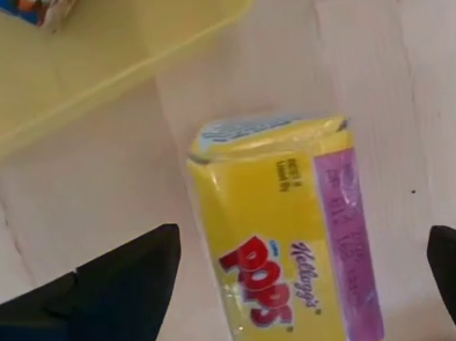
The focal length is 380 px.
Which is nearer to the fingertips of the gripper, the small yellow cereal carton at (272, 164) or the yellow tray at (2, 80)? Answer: The small yellow cereal carton
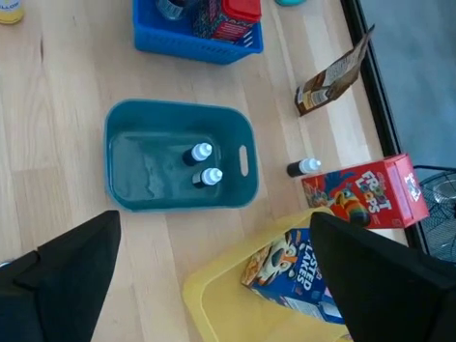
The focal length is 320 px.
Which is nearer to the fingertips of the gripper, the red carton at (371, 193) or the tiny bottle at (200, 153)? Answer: The tiny bottle
